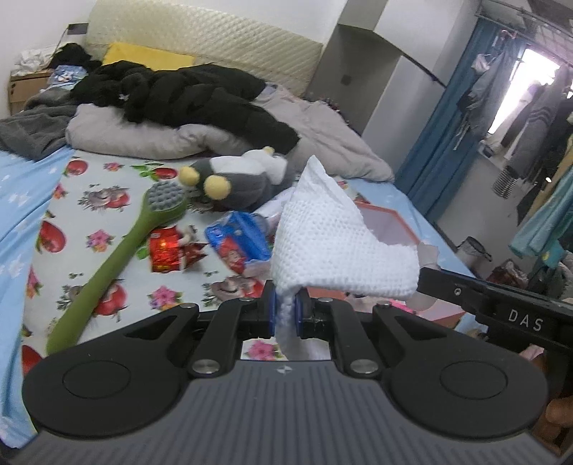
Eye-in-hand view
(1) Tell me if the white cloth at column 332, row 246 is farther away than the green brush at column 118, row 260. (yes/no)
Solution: No.
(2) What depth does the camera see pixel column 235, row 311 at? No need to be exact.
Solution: About 9 centimetres.
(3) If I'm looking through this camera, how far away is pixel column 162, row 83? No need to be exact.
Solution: About 67 centimetres.
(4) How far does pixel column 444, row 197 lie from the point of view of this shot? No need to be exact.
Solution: About 225 centimetres.
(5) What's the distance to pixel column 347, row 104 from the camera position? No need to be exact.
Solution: About 222 centimetres.
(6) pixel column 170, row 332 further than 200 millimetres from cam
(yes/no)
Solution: No.
